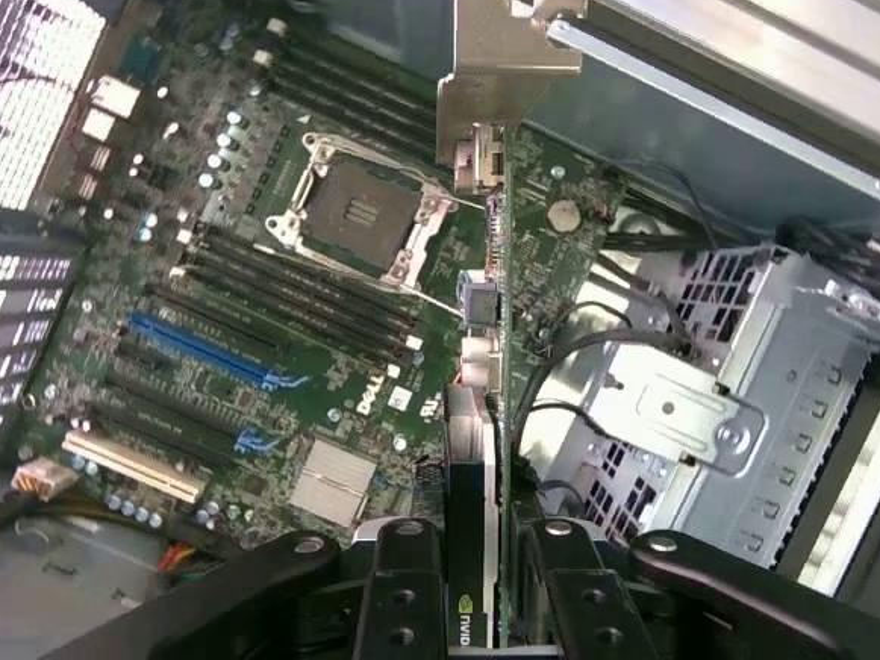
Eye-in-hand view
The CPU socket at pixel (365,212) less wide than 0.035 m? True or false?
False

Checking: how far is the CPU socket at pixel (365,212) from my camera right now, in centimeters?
36.4

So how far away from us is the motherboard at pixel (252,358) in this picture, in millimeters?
366

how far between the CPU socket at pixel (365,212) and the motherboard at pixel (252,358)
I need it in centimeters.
11.3

